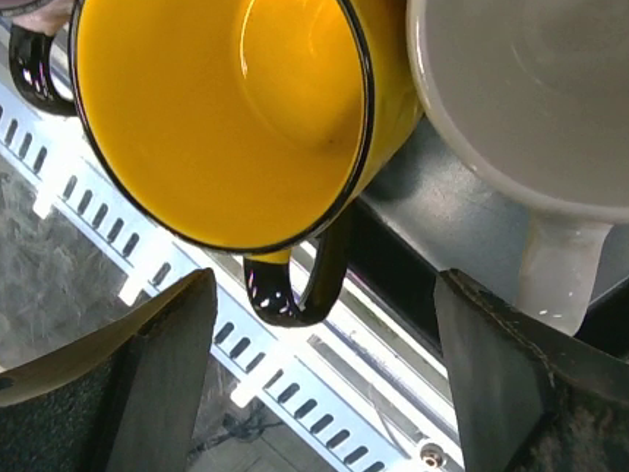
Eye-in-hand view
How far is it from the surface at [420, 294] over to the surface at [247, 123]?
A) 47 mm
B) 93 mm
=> B)
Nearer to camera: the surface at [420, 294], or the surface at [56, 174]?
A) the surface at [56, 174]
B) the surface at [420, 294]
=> B)
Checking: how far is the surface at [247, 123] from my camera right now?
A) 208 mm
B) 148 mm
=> A)
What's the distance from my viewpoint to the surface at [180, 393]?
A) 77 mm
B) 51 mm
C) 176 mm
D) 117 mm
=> D)
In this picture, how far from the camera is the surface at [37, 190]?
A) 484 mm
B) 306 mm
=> B)
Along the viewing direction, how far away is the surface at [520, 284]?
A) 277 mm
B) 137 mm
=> B)
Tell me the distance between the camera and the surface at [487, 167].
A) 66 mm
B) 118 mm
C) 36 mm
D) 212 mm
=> B)
